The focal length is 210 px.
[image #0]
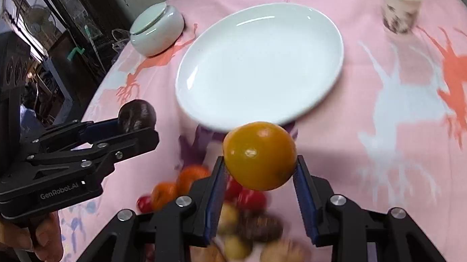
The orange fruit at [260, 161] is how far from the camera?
9.8 cm
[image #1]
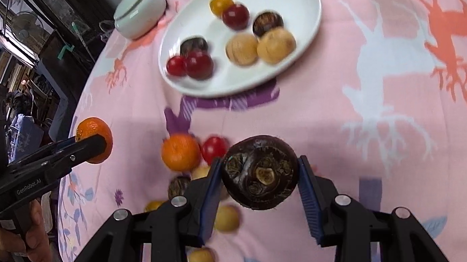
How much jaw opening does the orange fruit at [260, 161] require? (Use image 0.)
3.8 cm
